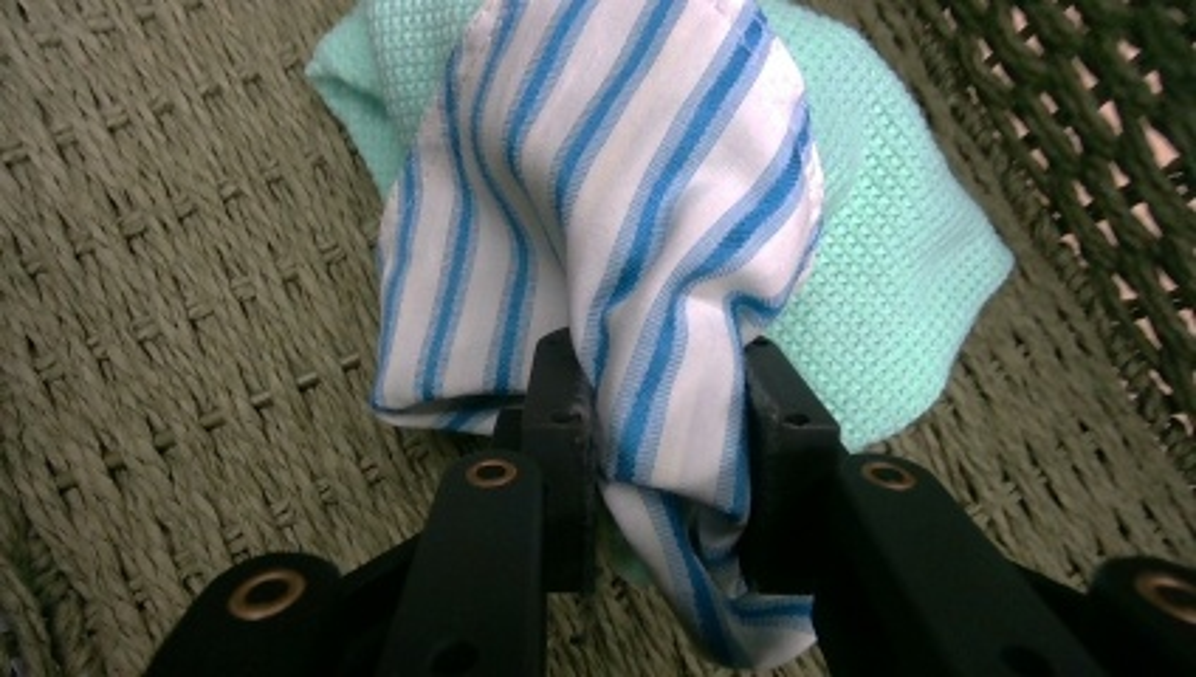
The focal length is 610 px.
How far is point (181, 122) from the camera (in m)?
0.146
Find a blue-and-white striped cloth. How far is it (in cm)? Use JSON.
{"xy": [605, 204], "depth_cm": 8.3}
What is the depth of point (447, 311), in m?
0.103
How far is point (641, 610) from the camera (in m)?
0.140
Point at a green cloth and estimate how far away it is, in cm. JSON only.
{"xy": [915, 260], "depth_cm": 10.3}
